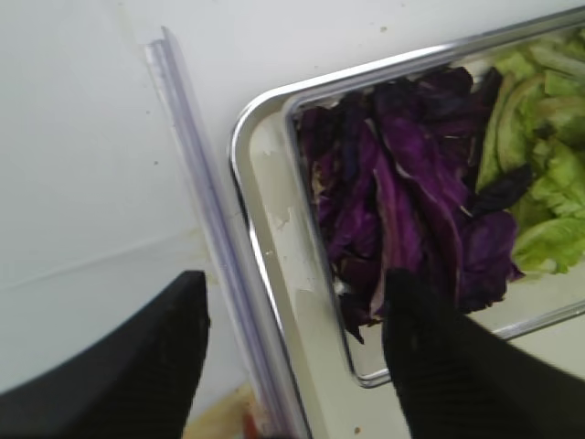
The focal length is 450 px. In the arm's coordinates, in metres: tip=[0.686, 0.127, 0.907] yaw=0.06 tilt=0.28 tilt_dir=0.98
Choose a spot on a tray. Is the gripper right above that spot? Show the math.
Tray: pixel (287, 244)
Where the gripper would land: (255, 220)
Gap right in the picture: about 0.017 m
Gap up in the picture: about -0.014 m
Picture right, in the arm's axes = (cos(yaw), sin(yaw)) = (cos(0.06), sin(0.06)) = (0.998, 0.060)
Picture up, in the arm's axes = (-sin(yaw), cos(yaw)) = (-0.060, 0.998)
Move = gap right * picture right + gap up * picture up = 0.017 * (0.998, 0.060) + (-0.014) * (-0.060, 0.998) = (0.018, -0.013) m
Goal = tip + move = (0.686, 0.127) + (0.018, -0.013) = (0.704, 0.114) m
Distance to move = sqrt(0.018^2 + (-0.013)^2) = 0.022 m
Lined up (within 0.02 m)? 0.022 >= 0.02, so no
